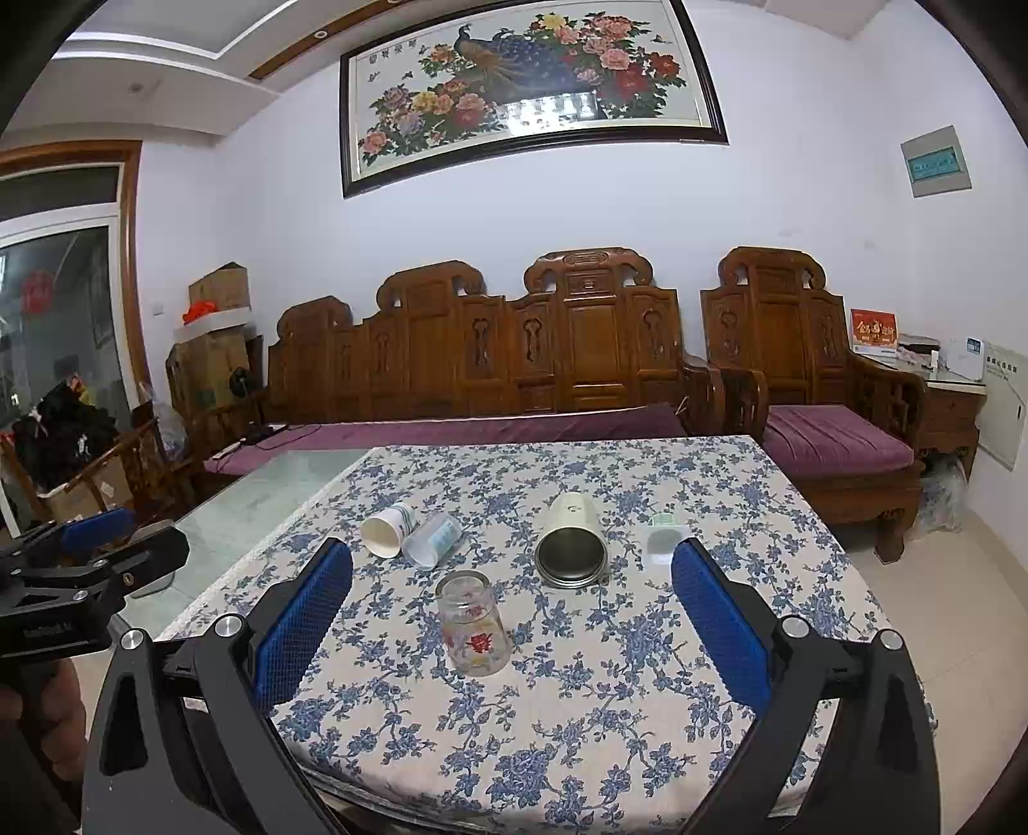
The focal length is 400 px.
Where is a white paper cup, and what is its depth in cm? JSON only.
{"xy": [386, 528], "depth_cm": 56.7}
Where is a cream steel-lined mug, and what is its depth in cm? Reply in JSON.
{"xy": [572, 539], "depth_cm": 50.0}
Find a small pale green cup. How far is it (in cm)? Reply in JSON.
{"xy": [664, 537], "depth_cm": 48.0}
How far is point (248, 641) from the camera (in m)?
0.060
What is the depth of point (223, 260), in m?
1.899
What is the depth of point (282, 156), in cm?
158.5
